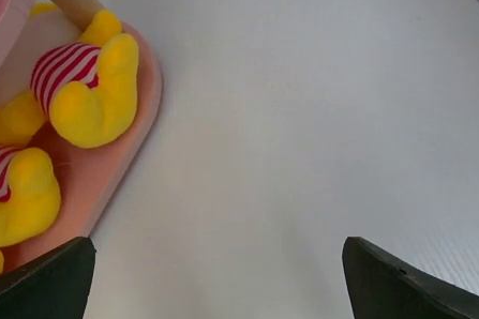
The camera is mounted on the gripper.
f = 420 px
Q1. What lateral offset separates the striped shirt located at (70, 62) from the gripper's fingertips? [meters]
A1. 0.12 m to the left

Q2. How far forward of the tool tip is the striped shirt located at (70, 62), along the tool axis? [meters]
A2. 0.22 m

